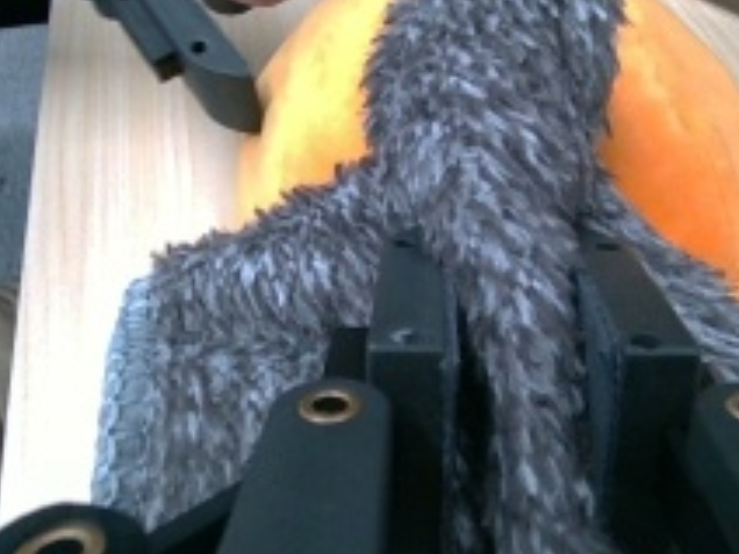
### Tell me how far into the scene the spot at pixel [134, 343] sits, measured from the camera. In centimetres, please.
9.9 cm.

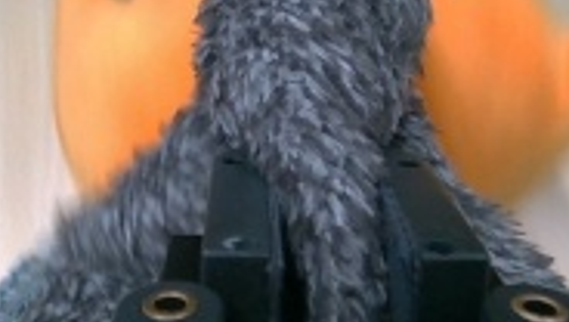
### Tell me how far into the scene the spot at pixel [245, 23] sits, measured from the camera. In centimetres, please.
10.1 cm.

